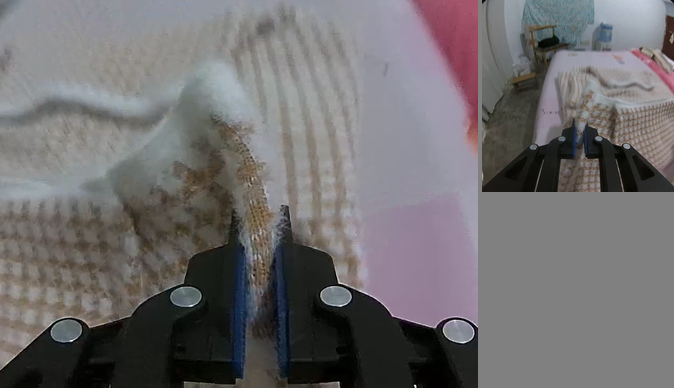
**Which of these two is further from the camera: pixel (49, 137), the pale pink sheet at (422, 247)?**
Pixel (49, 137).

**How much distance separates the camera from pixel (258, 34)? [centimeters]**
29.0 cm.

**Looking at this photo, what's the depth of pixel (261, 314)? [centimeters]**
9.9 cm.

